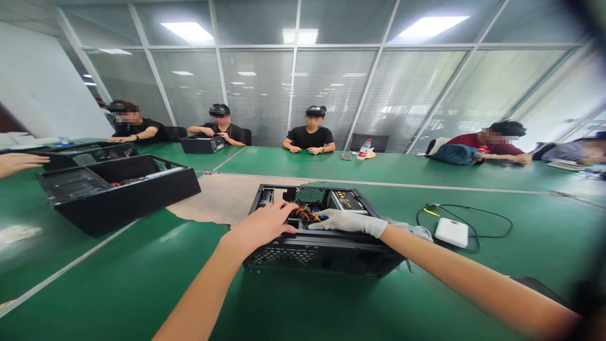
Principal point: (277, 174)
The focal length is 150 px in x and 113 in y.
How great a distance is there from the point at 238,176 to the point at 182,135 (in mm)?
2661

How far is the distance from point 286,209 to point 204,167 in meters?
0.929

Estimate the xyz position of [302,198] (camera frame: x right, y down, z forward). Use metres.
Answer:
(0.097, 0.124, 0.576)

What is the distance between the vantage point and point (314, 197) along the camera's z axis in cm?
57.1

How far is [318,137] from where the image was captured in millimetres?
1591

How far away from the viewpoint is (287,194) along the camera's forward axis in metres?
0.577

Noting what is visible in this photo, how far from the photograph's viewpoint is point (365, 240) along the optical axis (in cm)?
33.1

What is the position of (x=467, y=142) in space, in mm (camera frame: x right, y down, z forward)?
(2158, -477, 1687)

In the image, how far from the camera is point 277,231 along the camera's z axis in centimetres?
28.0

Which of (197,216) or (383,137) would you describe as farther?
(383,137)

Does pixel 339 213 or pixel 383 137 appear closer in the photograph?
pixel 339 213

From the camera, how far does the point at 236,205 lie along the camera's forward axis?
65.5 cm

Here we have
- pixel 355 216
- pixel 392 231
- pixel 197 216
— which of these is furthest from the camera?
pixel 197 216

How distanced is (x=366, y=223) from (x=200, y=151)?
1.496 meters

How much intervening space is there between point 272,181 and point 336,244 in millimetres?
585

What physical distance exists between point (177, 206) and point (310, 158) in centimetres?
112.8

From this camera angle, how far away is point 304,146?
1589 mm

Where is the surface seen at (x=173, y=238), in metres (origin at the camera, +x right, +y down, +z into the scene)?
(-0.337, 0.280, 0.482)

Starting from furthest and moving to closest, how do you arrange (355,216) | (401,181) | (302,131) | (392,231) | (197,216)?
(302,131), (401,181), (197,216), (355,216), (392,231)

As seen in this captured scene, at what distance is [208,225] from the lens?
1.777 ft

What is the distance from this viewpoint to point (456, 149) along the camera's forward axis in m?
1.302

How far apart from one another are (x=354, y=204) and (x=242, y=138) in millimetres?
1628
